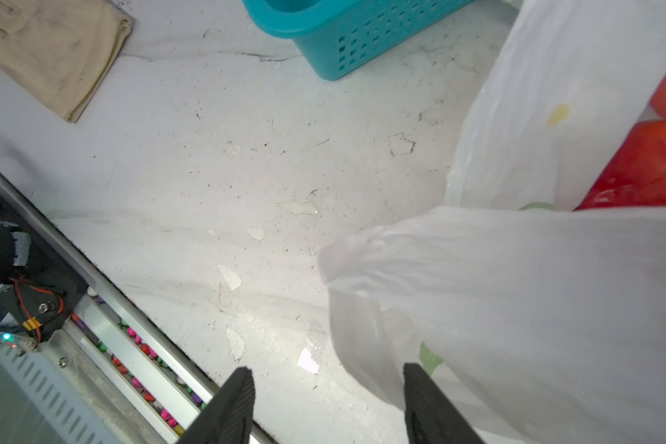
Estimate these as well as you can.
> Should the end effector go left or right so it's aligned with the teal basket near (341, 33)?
Hmm, right.
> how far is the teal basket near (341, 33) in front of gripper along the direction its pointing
16.7 cm forward.
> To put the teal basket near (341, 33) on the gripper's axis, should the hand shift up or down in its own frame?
Go up.
